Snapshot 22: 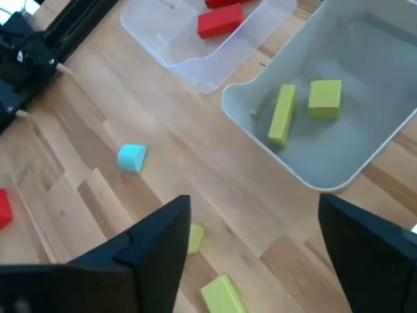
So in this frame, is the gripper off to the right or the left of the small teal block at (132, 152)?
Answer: Right
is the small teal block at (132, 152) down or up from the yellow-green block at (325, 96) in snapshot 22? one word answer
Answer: Down
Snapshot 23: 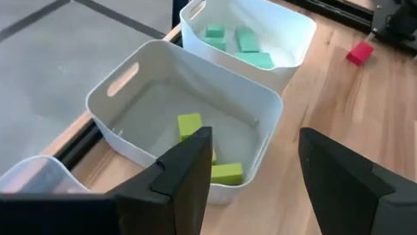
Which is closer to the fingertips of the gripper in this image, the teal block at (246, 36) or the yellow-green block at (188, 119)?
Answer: The yellow-green block
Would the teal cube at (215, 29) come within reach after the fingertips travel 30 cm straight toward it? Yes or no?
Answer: No
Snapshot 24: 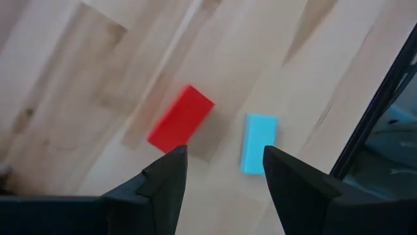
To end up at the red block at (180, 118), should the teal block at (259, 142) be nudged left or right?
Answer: Left
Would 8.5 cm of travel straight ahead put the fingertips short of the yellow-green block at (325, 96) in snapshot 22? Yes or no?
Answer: Yes
